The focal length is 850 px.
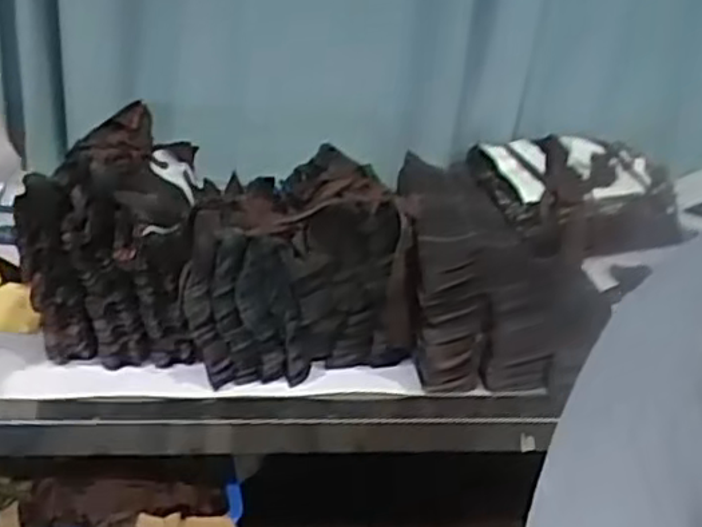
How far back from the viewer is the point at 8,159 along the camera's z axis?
106.8 centimetres

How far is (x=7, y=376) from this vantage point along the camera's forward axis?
100.8 centimetres

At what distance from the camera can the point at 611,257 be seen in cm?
141.1

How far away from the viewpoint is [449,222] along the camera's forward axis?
1104mm

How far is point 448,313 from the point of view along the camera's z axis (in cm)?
100.6

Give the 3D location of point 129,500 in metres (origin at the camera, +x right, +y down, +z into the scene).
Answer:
(-0.295, 0.315, 1.118)

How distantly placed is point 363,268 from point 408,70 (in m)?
0.976

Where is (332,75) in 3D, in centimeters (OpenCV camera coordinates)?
(-3.8, -38.1, 172.1)

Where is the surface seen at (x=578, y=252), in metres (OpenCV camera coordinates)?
(0.366, -0.018, 1.378)

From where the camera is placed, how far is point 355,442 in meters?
1.012

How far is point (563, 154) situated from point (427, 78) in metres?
0.587

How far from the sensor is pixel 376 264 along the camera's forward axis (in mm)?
1030

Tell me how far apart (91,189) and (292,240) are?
23.8 cm

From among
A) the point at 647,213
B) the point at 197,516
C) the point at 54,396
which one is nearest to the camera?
the point at 54,396

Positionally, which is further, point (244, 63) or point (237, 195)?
point (244, 63)

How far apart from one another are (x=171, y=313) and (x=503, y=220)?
0.547m

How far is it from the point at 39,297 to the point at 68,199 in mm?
138

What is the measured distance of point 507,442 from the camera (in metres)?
1.042

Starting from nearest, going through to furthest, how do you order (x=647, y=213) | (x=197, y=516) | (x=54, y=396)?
(x=54, y=396)
(x=197, y=516)
(x=647, y=213)

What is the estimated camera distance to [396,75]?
1.882 metres

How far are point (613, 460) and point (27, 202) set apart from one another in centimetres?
87.7

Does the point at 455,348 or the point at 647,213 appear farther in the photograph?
the point at 647,213

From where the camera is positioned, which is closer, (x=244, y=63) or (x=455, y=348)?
(x=455, y=348)
